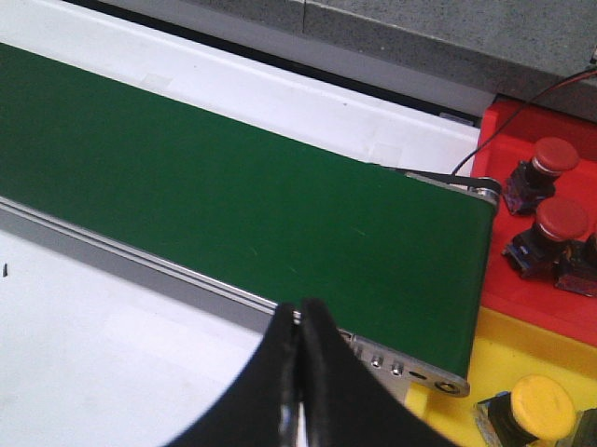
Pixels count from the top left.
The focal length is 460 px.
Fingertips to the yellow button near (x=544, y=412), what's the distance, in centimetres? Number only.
23

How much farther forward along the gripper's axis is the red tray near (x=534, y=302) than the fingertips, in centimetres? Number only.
25

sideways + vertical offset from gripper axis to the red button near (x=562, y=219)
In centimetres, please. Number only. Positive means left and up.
(-20, -6)

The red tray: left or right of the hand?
right

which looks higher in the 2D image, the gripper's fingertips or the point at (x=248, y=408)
the gripper's fingertips

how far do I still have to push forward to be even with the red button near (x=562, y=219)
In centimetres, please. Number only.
24

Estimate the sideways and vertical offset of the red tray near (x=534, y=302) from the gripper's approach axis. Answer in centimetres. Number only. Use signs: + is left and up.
(-20, -14)

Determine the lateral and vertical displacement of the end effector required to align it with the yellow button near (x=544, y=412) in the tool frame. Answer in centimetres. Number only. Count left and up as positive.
(-15, -14)

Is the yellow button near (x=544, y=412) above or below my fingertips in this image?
below

